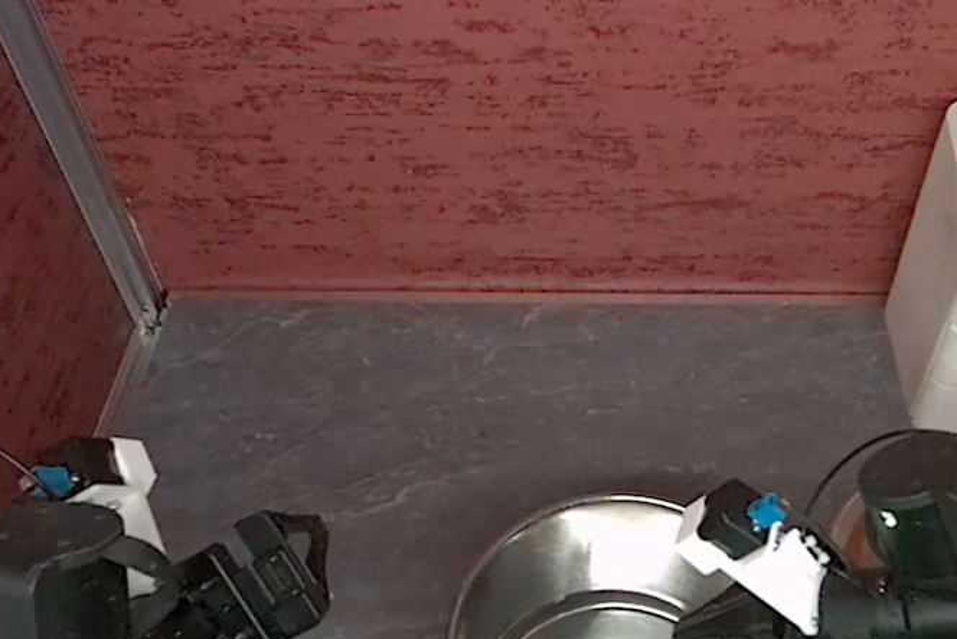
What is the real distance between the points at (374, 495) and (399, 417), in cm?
11.5
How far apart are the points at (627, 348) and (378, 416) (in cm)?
29.0
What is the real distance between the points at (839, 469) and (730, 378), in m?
0.586
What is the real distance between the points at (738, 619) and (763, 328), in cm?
65.2
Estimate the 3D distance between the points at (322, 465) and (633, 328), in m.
0.382
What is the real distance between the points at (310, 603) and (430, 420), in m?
0.576
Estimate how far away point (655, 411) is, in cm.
112.6
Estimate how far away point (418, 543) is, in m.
1.026
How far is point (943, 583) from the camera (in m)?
0.524
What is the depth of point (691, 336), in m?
1.216
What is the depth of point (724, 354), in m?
1.190
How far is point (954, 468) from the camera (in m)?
0.512
